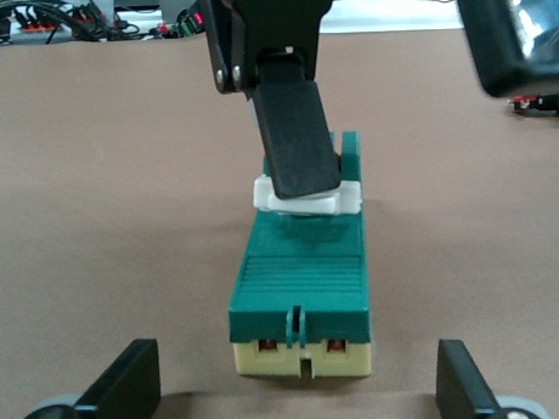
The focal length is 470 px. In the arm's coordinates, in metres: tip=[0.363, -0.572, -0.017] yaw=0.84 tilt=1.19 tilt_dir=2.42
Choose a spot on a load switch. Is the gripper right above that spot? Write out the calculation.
Load switch: at (299, 279)
Spot straight below the gripper: (297, 367)
Offset right in the picture: about 0.003 m
Offset up in the picture: about 0.005 m
Picture right, in the arm's axes = (cos(yaw), sin(yaw)) = (cos(0.84), sin(0.84)) = (0.667, 0.745)
Picture up, in the arm's axes = (-sin(yaw), cos(yaw)) = (-0.745, 0.667)
Move = offset right * picture right + offset up * picture up = 0.003 * (0.667, 0.745) + 0.005 * (-0.745, 0.667) = (-0.002, 0.006) m
Goal = tip + move = (0.363, -0.572) + (-0.002, 0.006) = (0.361, -0.566) m
Length of the move = sqrt((-0.002)^2 + 0.006^2) = 0.006 m
Lined up (within 0.02 m)? 0.006 < 0.02, so yes
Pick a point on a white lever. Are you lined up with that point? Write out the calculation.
White lever: at (305, 199)
Spot straight below the gripper: (297, 367)
Offset right in the picture: about 0.004 m
Offset up in the picture: about 0.028 m
Picture right, in the arm's axes = (cos(yaw), sin(yaw)) = (cos(0.84), sin(0.84)) = (0.667, 0.745)
Picture up, in the arm's axes = (-sin(yaw), cos(yaw)) = (-0.745, 0.667)
Move = offset right * picture right + offset up * picture up = 0.004 * (0.667, 0.745) + 0.028 * (-0.745, 0.667) = (-0.018, 0.022) m
Goal = tip + move = (0.363, -0.572) + (-0.018, 0.022) = (0.345, -0.550) m
Length of the move = sqrt((-0.018)^2 + 0.022^2) = 0.028 m
Lined up (within 0.02 m)? 0.028 >= 0.02, so no
